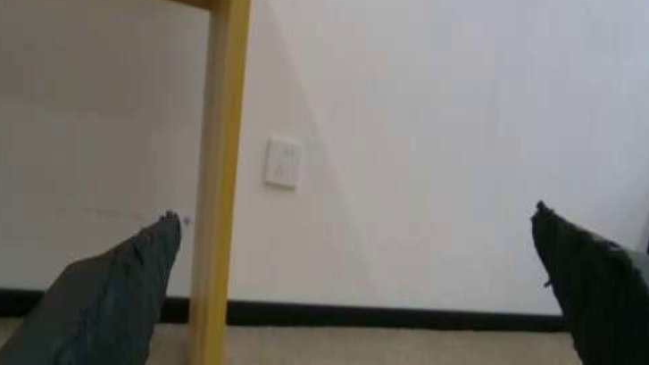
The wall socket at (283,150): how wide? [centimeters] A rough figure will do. 8 cm
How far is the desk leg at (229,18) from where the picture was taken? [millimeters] 581 mm
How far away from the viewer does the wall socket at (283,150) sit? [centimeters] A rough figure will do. 111 cm
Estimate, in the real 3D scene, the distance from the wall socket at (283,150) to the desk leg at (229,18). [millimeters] 536 mm
